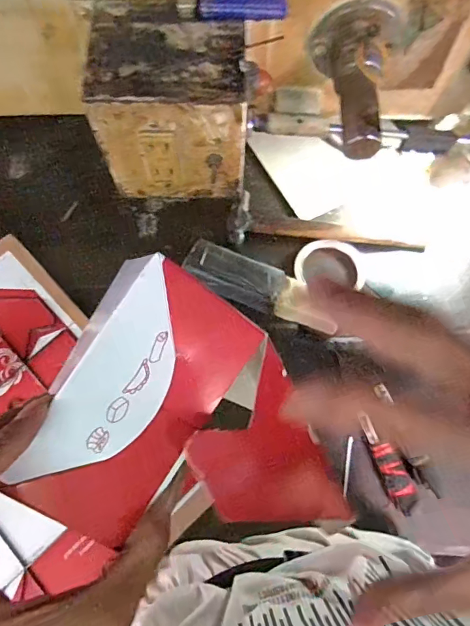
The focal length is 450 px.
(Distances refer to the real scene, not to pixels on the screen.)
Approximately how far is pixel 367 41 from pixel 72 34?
0.242 meters

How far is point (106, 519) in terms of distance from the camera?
19.2 centimetres

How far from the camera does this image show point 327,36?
0.380m

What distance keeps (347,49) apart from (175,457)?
350 millimetres

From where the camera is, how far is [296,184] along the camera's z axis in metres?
0.673

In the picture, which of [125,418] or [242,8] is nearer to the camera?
[125,418]

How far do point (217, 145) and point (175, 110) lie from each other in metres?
0.049

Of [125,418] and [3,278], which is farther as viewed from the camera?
[3,278]

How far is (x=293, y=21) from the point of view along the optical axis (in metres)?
0.375

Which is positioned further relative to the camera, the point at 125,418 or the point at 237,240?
the point at 237,240

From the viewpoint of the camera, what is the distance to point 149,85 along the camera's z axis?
327mm

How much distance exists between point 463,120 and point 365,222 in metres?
0.183

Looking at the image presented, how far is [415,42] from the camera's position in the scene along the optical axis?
1.288 feet

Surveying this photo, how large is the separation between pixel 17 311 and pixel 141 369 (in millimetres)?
447

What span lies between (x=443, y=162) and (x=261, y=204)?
233mm

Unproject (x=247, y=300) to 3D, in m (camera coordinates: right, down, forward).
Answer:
(0.014, -0.015, 0.560)

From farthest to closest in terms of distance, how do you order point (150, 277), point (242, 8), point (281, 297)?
point (281, 297)
point (242, 8)
point (150, 277)

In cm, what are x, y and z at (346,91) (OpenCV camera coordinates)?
(8.9, -17.7, 36.5)

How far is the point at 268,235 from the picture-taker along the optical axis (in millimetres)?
627

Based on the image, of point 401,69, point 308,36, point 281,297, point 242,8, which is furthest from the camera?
point 281,297

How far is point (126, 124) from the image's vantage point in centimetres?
34.2

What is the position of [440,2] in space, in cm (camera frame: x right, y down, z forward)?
(15.8, -24.1, 36.0)

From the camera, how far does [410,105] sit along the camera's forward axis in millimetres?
467
